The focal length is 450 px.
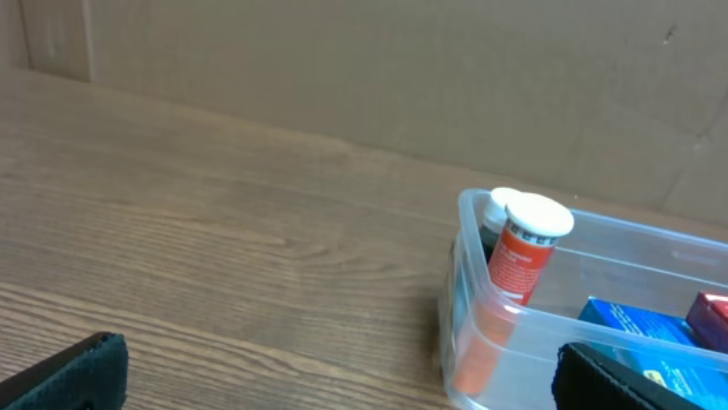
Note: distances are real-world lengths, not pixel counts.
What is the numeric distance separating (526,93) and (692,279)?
0.296 metres

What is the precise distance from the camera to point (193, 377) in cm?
26.5

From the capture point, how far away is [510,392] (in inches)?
10.55

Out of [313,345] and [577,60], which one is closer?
[313,345]

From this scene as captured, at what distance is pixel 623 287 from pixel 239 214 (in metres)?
0.337

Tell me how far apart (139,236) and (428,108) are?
38.5 centimetres

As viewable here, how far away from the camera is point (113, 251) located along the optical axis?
0.340m

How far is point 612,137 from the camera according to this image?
23.23 inches

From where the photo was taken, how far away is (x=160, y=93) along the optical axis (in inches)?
24.10

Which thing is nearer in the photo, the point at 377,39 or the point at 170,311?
the point at 170,311

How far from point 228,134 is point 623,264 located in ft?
1.480

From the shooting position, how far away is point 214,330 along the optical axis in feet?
0.978

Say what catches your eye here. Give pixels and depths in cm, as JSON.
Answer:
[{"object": "orange bottle", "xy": [520, 246], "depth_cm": 23.6}, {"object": "brown cardboard wall", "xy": [379, 47], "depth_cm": 55.9}]

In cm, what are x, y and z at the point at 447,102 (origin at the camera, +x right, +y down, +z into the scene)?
(10.7, -13.2, 58.6)

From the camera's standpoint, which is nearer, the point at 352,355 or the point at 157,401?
the point at 157,401

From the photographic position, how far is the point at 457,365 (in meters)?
0.274

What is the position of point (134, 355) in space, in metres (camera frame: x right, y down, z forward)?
(-0.142, 0.093, 0.268)

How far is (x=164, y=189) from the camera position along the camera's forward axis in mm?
428
